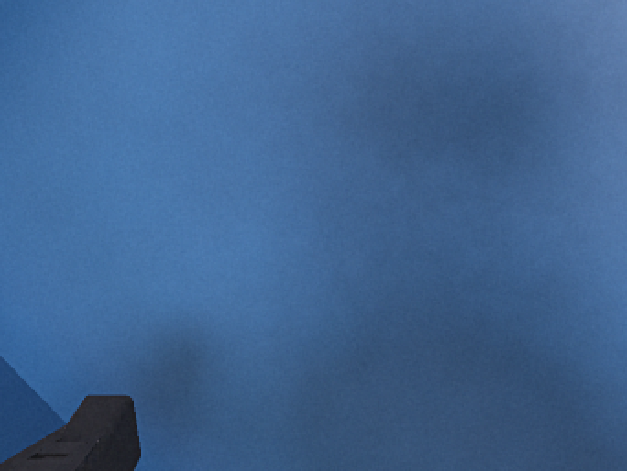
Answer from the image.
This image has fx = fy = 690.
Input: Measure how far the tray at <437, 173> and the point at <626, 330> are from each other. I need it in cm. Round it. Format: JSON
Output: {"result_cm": 5}
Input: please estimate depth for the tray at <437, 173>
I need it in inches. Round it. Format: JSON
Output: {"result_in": 5}
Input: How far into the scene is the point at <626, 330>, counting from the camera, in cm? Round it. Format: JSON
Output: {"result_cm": 12}
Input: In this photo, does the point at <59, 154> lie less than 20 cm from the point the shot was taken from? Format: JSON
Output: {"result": true}
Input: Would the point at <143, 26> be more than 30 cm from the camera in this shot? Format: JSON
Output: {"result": false}
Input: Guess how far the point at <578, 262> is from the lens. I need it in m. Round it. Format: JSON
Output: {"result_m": 0.12}
